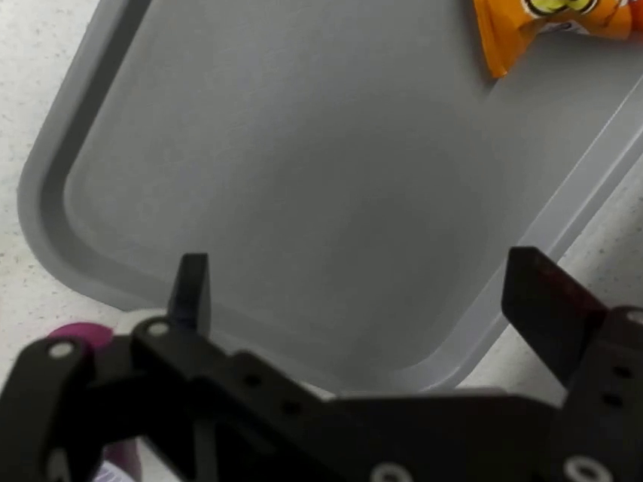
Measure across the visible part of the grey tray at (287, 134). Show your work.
True size ≈ 34.6 cm
Opposite edges: (25, 168), (628, 168)
Size in pixels = 628 - 25 = 603 px
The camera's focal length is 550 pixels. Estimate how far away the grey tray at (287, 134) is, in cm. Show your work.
Depth = focal length * true size / size in pixels = 550 * 34.6 / 603 = 31.6 cm
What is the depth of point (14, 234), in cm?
30.7
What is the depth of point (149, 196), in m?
0.308
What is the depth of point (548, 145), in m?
0.332
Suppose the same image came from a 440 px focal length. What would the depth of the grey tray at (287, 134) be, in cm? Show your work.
Depth = focal length * true size / size in pixels = 440 * 34.6 / 603 = 25.2 cm
